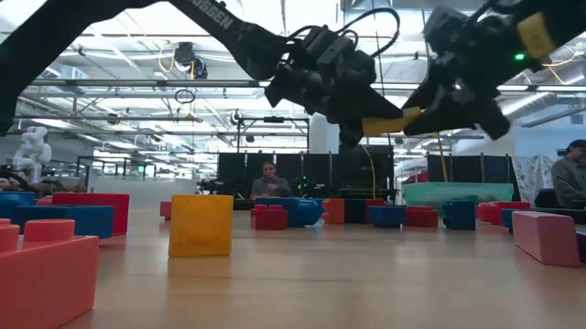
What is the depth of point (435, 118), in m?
0.345
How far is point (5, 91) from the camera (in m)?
0.393
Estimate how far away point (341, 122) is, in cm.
43.8
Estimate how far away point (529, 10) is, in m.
0.281
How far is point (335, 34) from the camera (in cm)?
47.5
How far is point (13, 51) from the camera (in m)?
0.386
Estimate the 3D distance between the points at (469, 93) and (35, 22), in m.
0.532
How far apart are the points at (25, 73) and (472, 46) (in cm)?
54.5
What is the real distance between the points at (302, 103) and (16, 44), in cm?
38.4
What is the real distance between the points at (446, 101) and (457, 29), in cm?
6.8
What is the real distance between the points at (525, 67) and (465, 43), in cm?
7.6
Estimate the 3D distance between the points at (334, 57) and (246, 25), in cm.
18.0
